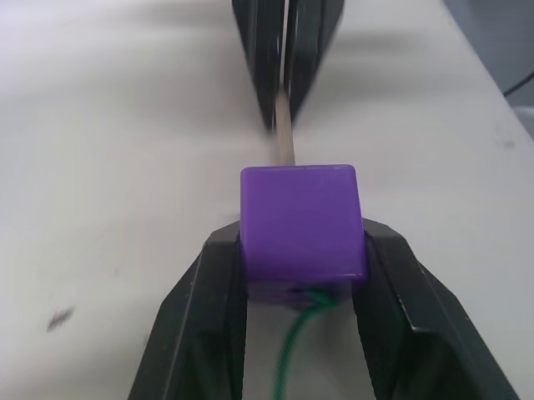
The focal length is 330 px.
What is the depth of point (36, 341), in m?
0.090
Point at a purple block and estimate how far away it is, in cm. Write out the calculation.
Position in the image: (301, 222)
Edges: (240, 227), (362, 223)
Size in pixels = √((362 - 240)² + (227 - 223)²) = 122 px
True size ≈ 2.8 cm
Depth = focal length · true size / size in pixels = 330 · 2.8 / 122 = 7.6 cm
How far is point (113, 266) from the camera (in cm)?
9.9
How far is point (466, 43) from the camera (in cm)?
14.3
